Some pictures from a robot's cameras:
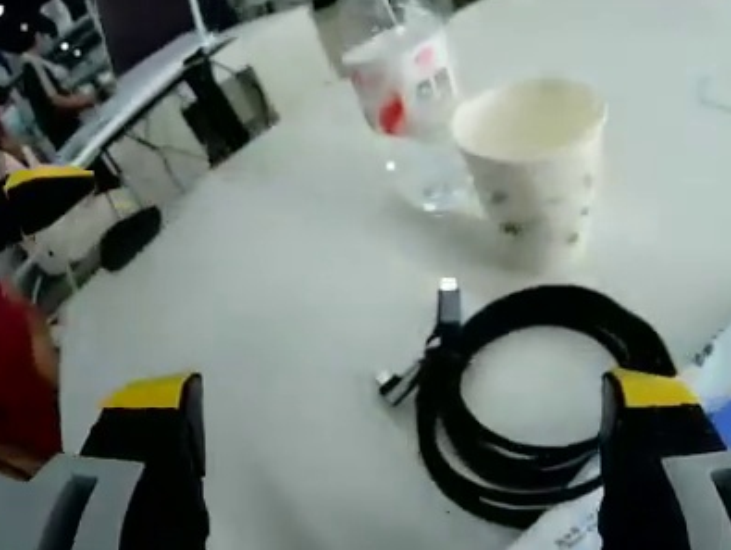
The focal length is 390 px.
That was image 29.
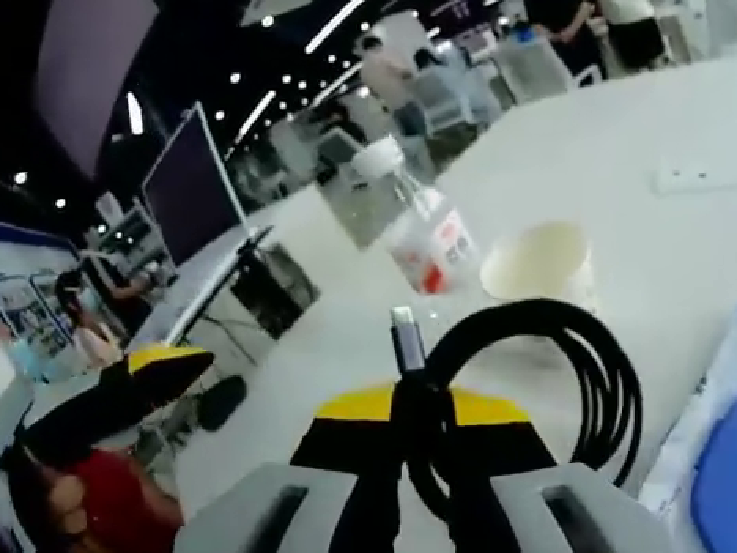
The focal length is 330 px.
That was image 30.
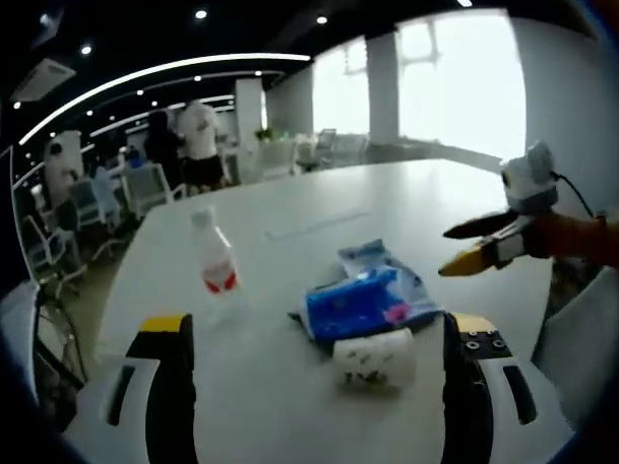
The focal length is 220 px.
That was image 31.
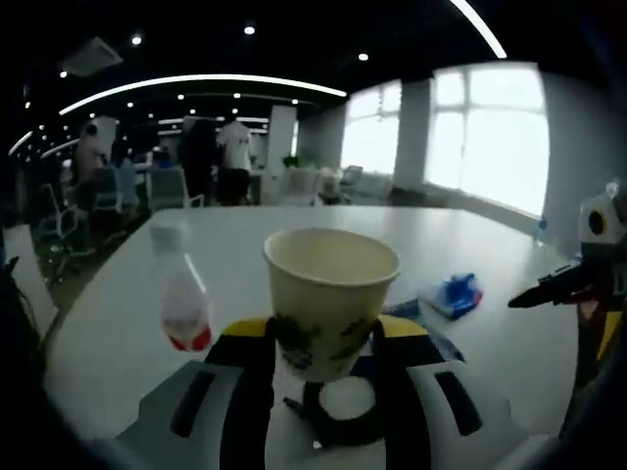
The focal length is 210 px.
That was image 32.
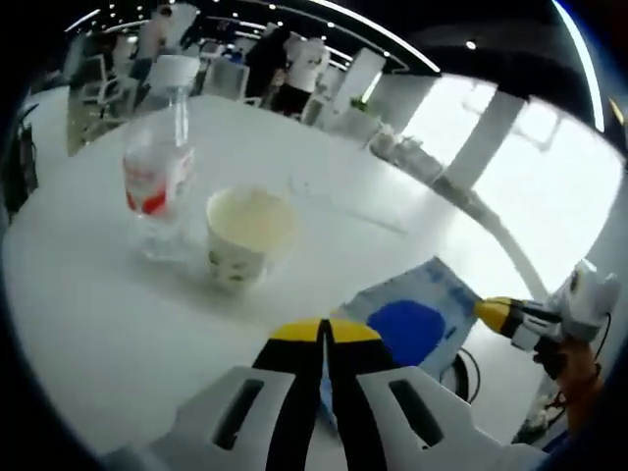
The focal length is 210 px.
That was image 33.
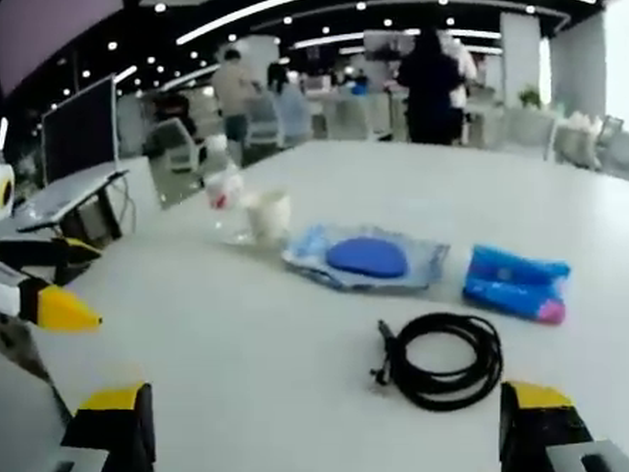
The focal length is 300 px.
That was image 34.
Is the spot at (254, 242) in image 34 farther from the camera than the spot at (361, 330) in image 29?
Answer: yes
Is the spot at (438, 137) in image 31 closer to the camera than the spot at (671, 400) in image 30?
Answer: no
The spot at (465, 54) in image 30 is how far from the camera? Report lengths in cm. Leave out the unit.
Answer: 226.9
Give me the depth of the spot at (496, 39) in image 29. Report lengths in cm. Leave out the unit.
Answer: 40.9
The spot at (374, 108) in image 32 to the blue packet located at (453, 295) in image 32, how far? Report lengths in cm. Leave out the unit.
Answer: 400.4
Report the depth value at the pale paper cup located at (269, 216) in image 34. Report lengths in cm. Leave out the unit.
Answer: 40.9
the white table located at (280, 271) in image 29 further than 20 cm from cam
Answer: yes
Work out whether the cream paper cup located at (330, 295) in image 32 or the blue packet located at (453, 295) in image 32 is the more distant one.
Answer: blue packet
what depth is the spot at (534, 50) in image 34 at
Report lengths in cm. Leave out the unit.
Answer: 336.1
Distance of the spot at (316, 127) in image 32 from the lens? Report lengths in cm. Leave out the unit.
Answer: 536.6
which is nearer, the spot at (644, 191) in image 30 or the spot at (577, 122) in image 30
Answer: spot at (644, 191) in image 30
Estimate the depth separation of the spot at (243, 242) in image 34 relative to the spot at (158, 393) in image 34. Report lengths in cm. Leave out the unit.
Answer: 25.3
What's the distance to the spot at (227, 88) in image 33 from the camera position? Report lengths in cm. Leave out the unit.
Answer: 158.1
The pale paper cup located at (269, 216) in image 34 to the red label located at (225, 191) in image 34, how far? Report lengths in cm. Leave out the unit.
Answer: 9.2
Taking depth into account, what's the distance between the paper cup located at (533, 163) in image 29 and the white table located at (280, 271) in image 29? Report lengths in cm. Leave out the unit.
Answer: 19.2
